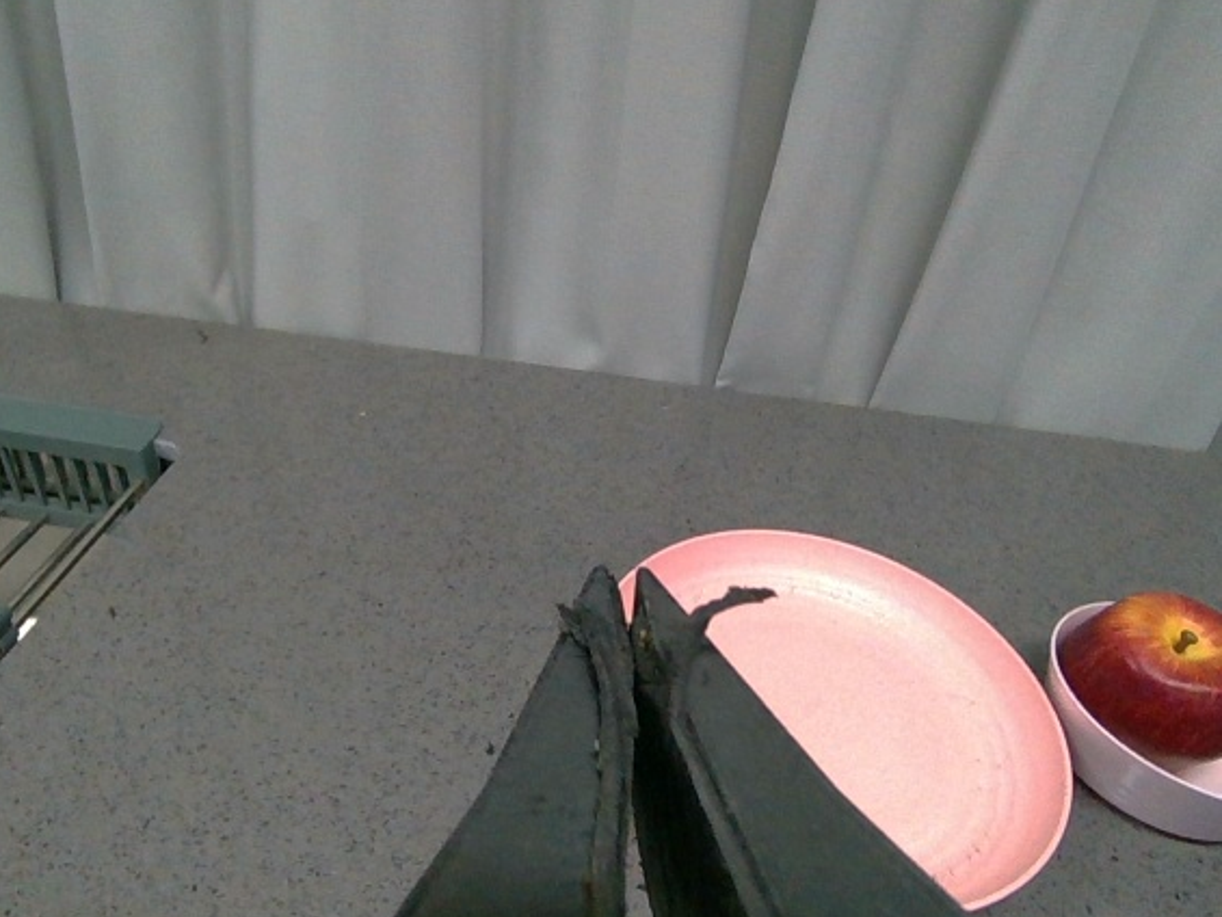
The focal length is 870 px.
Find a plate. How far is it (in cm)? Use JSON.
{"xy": [887, 678], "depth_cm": 45.8}
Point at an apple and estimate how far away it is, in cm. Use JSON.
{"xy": [1143, 662], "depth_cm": 39.7}
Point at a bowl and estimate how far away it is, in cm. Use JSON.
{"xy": [1171, 796], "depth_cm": 37.8}
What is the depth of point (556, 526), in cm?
56.1
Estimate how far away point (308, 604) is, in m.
0.489
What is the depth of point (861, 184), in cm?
61.3
